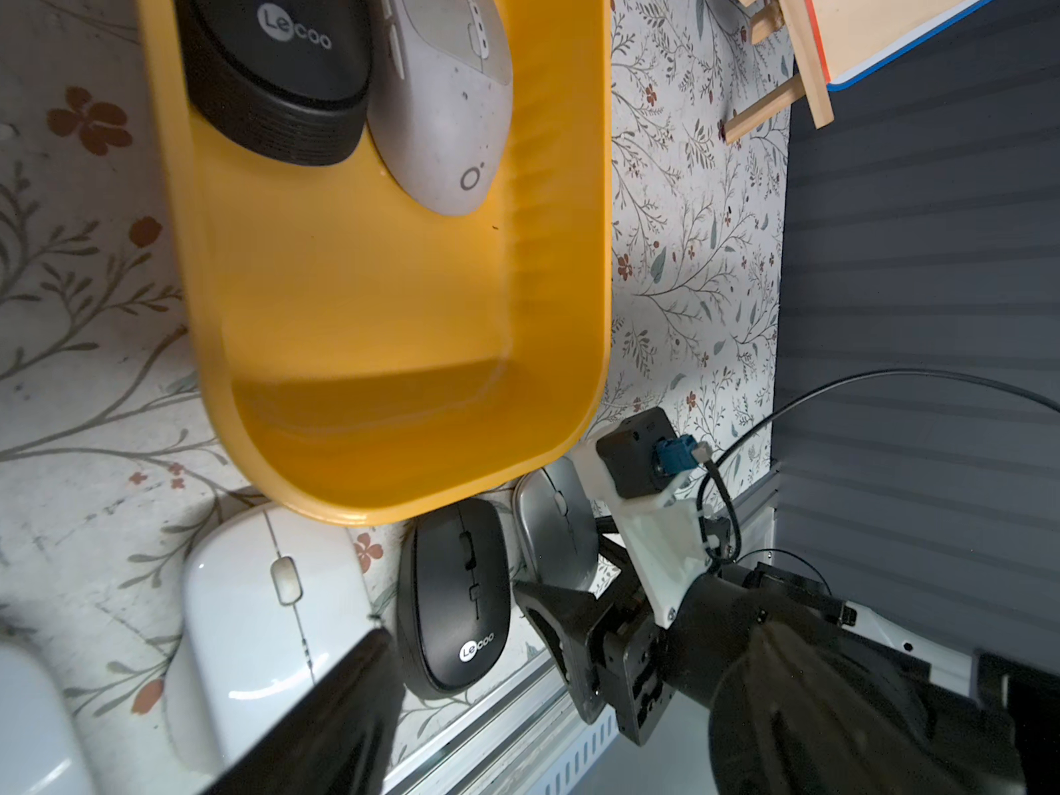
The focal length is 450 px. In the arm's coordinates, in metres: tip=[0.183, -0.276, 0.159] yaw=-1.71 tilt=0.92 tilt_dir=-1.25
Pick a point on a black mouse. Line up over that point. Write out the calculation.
Black mouse: at (454, 566)
Spot straight below the gripper: (310, 502)
Error right in the image ≈ 0.054 m
Error up in the image ≈ -0.039 m
Image right, in the arm's axes = (cos(yaw), sin(yaw)) = (cos(-1.71), sin(-1.71)) = (-0.139, -0.990)
Image up, in the arm's axes = (-sin(yaw), cos(yaw)) = (0.990, -0.139)
Move = error right × image right + error up × image up = 0.054 × (-0.139, -0.990) + (-0.039) × (0.990, -0.139) = (-0.046, -0.048) m
Goal = tip + move = (0.183, -0.276) + (-0.046, -0.048) = (0.137, -0.324) m
Distance to move = √((-0.046)² + (-0.048)²) = 0.066 m
Already lined up (within 0.02 m)? 0.066 ≥ 0.02, so no
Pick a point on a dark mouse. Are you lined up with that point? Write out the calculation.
Dark mouse: at (552, 502)
Spot straight below the gripper: (310, 502)
Error right in the image ≈ 0.129 m
Error up in the image ≈ -0.029 m
Image right, in the arm's axes = (cos(yaw), sin(yaw)) = (cos(-1.71), sin(-1.71)) = (-0.139, -0.990)
Image up, in the arm's axes = (-sin(yaw), cos(yaw)) = (0.990, -0.139)
Move = error right × image right + error up × image up = 0.129 × (-0.139, -0.990) + (-0.029) × (0.990, -0.139) = (-0.047, -0.124) m
Goal = tip + move = (0.183, -0.276) + (-0.047, -0.124) = (0.136, -0.400) m
Distance to move = √((-0.047)² + (-0.124)²) = 0.133 m
Lined up (within 0.02 m)? 0.133 ≥ 0.02, so no
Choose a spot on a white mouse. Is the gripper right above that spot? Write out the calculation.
White mouse: at (441, 106)
Spot straight below the gripper: (310, 502)
Error right in the image ≈ 0.039 m
Error up in the image ≈ 0.147 m
Image right, in the arm's axes = (cos(yaw), sin(yaw)) = (cos(-1.71), sin(-1.71)) = (-0.139, -0.990)
Image up, in the arm's axes = (-sin(yaw), cos(yaw)) = (0.990, -0.139)
Move = error right × image right + error up × image up = 0.039 × (-0.139, -0.990) + 0.147 × (0.990, -0.139) = (0.140, -0.059) m
Goal = tip + move = (0.183, -0.276) + (0.140, -0.059) = (0.323, -0.335) m
Distance to move = √(0.140² + (-0.059)²) = 0.152 m
Lined up (within 0.02 m)? 0.152 ≥ 0.02, so no
